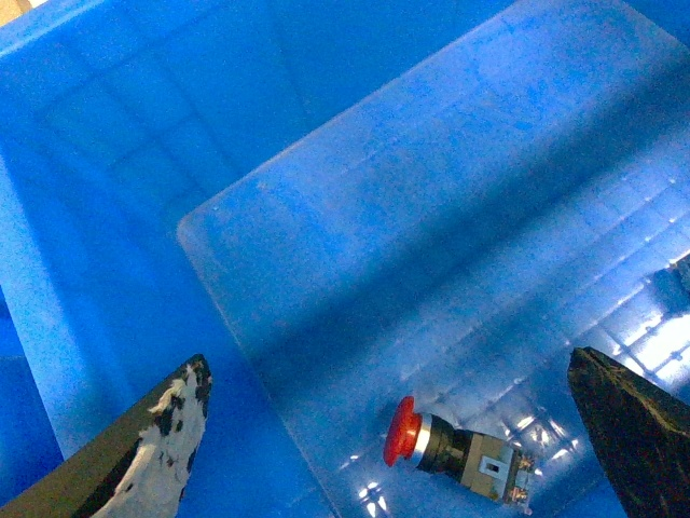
### where's the red button at [405, 423] from the tool tip, lateral vertical and depth
A: right by 19 millimeters, down by 115 millimeters and forward by 81 millimeters
B: right by 19 millimeters, up by 115 millimeters and forward by 81 millimeters
A

